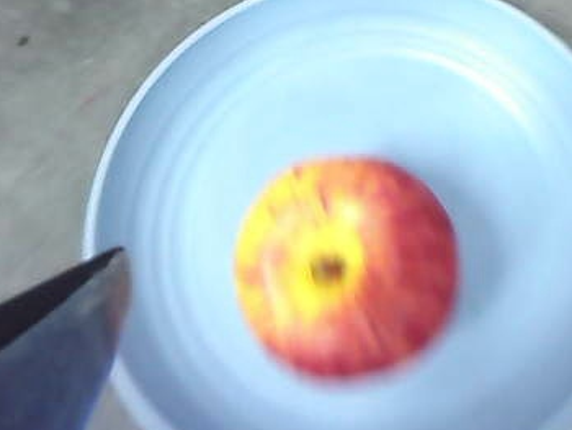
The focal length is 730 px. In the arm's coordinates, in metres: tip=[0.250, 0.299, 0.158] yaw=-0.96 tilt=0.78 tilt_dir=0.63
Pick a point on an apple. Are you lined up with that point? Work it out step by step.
Apple: at (345, 265)
Where the gripper would land if lowered vertically: (396, 333)
Error right in the picture ≈ -0.015 m
Error up in the picture ≈ 0.019 m
Picture right, in the arm's axes = (cos(yaw), sin(yaw)) = (cos(-0.96), sin(-0.96)) = (0.574, -0.819)
Picture up, in the arm's axes = (-sin(yaw), cos(yaw)) = (0.819, 0.574)
Move = error right * picture right + error up * picture up = -0.015 * (0.574, -0.819) + 0.019 * (0.819, 0.574) = (0.007, 0.023) m
Target = tip + move = (0.250, 0.299) + (0.007, 0.023) = (0.257, 0.322) m
Length of the move = sqrt(0.007^2 + 0.023^2) = 0.024 m
Lined up (within 0.02 m)? 0.024 >= 0.02, so no
